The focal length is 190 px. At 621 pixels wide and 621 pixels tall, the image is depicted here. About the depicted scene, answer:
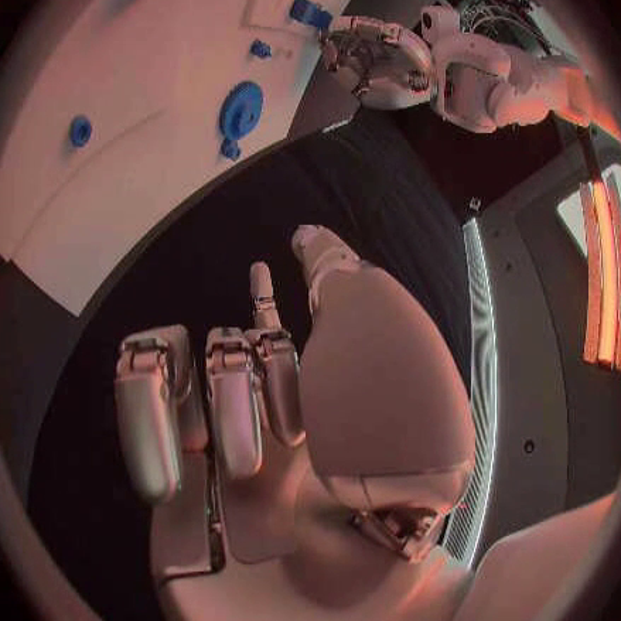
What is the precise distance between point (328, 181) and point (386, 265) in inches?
18.53

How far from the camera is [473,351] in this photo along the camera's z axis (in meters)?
1.166

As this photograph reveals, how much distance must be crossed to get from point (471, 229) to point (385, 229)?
1.783 metres

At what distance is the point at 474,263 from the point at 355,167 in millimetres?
1553

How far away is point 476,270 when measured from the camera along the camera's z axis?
4.856 ft

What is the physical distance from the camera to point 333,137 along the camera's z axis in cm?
107.4

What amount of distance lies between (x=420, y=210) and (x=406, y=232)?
44.0 cm

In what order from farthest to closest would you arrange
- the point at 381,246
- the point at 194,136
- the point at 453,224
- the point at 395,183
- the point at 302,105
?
the point at 453,224 → the point at 395,183 → the point at 381,246 → the point at 302,105 → the point at 194,136

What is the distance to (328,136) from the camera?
1.057 metres

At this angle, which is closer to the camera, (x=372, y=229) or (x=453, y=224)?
(x=372, y=229)

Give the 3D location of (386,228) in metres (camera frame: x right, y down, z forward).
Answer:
(0.456, -0.393, 1.038)

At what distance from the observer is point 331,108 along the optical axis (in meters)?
0.369

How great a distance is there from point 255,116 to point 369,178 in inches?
45.95

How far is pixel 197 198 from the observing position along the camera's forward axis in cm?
21.6

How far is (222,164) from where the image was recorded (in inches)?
8.54

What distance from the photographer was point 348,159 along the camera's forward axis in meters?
1.071

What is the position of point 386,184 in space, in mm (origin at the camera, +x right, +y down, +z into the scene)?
(555, -735, 1199)

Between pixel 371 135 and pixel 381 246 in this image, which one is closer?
pixel 381 246

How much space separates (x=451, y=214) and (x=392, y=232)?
150.0cm

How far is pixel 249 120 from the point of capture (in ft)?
0.567

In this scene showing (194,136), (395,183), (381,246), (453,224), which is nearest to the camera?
(194,136)

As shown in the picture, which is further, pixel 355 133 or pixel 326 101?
pixel 355 133

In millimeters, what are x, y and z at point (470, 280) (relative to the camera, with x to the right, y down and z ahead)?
(1594, -237, 1481)
